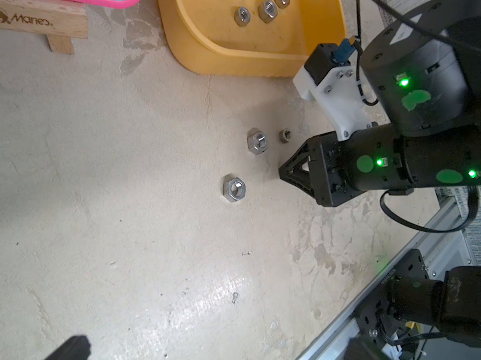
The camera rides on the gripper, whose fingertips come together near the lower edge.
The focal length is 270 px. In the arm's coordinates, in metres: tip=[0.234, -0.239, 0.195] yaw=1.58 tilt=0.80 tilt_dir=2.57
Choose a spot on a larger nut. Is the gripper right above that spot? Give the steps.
Larger nut: pixel (255, 140)
Going straight down, the gripper lands at: (126, 288)
Gap right in the image ≈ 0.144 m
Gap up in the image ≈ 0.159 m
Image right, in the arm's axes = (cos(yaw), sin(yaw)) = (cos(1.58), sin(1.58)) = (-0.009, 1.000)
Image up, in the arm's axes = (-sin(yaw), cos(yaw)) = (-1.000, -0.009)
Move = gap right × image right + gap up × image up = 0.144 × (-0.009, 1.000) + 0.159 × (-1.000, -0.009) = (-0.160, 0.143) m
New position = tip + move = (0.234, -0.239) + (-0.160, 0.143) = (0.074, -0.096) m
Length of the move = √((-0.160)² + 0.143²) = 0.215 m
Lined up (within 0.02 m)? 0.215 ≥ 0.02, so no
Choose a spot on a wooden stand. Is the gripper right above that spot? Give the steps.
Wooden stand: pixel (66, 18)
Going straight down, the gripper lands at: (126, 288)
Gap right in the image ≈ -0.064 m
Gap up in the image ≈ 0.190 m
Image right, in the arm's axes = (cos(yaw), sin(yaw)) = (cos(1.58), sin(1.58)) = (-0.009, 1.000)
Image up, in the arm's axes = (-sin(yaw), cos(yaw)) = (-1.000, -0.009)
Move = gap right × image right + gap up × image up = -0.064 × (-0.009, 1.000) + 0.190 × (-1.000, -0.009) = (-0.189, -0.066) m
New position = tip + move = (0.234, -0.239) + (-0.189, -0.066) = (0.045, -0.305) m
Length of the move = √((-0.189)² + (-0.066)²) = 0.200 m
Lined up (within 0.02 m)? 0.200 ≥ 0.02, so no
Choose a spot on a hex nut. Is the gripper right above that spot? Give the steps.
Hex nut: pixel (266, 10)
Going straight down, the gripper lands at: (126, 288)
Gap right in the image ≈ 0.156 m
Gap up in the image ≈ 0.325 m
Image right, in the arm's axes = (cos(yaw), sin(yaw)) = (cos(1.58), sin(1.58)) = (-0.009, 1.000)
Image up, in the arm's axes = (-sin(yaw), cos(yaw)) = (-1.000, -0.009)
Move = gap right × image right + gap up × image up = 0.156 × (-0.009, 1.000) + 0.325 × (-1.000, -0.009) = (-0.326, 0.153) m
New position = tip + move = (0.234, -0.239) + (-0.326, 0.153) = (-0.092, -0.086) m
Length of the move = √((-0.326)² + 0.153²) = 0.360 m
Lined up (within 0.02 m)? 0.360 ≥ 0.02, so no
